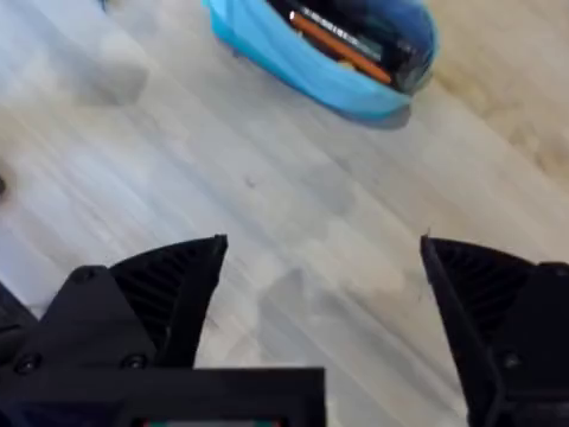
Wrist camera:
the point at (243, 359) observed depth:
42 cm.
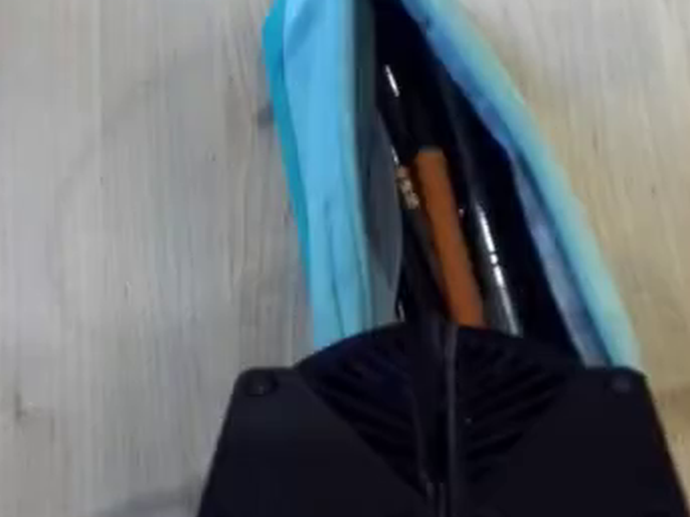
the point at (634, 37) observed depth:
30 cm.
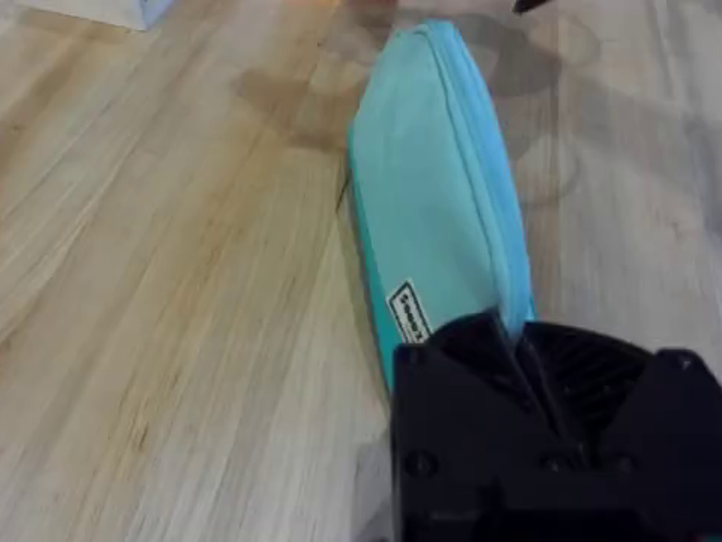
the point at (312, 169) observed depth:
35 cm.
